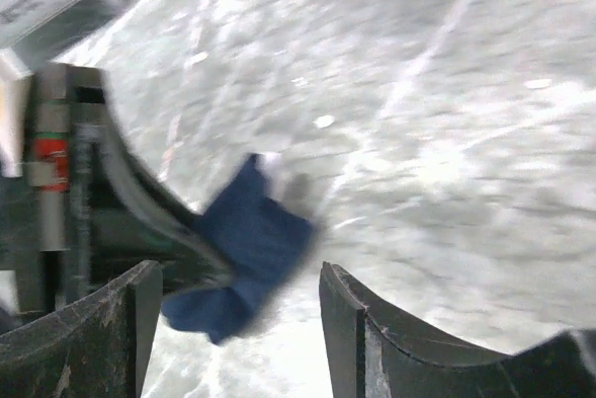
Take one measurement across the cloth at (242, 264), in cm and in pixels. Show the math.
Real span ≈ 5.4 cm
Opposite edges: (194, 224), (273, 289)
Span in the image = √((273 − 194)² + (289 − 224)²) = 102 px
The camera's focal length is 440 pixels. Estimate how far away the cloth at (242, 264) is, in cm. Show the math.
Depth = focal length × real span ÷ span in the image = 440 × 5.4 ÷ 102 = 23.3 cm
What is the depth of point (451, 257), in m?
0.193
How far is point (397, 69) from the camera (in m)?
0.215
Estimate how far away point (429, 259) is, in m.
0.199
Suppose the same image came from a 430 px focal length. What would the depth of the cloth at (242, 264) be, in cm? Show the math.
Depth = focal length × real span ÷ span in the image = 430 × 5.4 ÷ 102 = 22.8 cm
